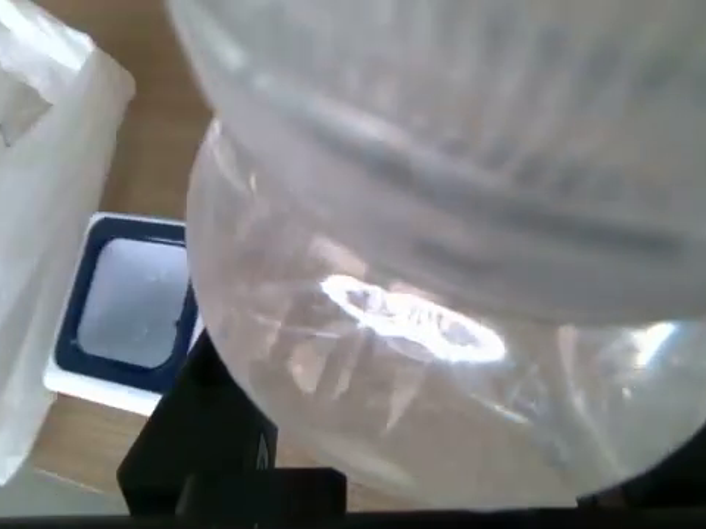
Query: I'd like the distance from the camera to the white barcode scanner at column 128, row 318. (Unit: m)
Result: The depth is 0.276 m.
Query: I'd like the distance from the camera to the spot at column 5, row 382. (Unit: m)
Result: The depth is 0.289 m.
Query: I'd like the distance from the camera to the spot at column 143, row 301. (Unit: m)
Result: The depth is 0.278 m.
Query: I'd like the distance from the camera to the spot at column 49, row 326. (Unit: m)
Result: The depth is 0.309 m.
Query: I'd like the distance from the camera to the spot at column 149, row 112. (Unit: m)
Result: The depth is 0.410 m.
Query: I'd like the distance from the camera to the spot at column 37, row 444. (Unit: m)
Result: The depth is 0.318 m.
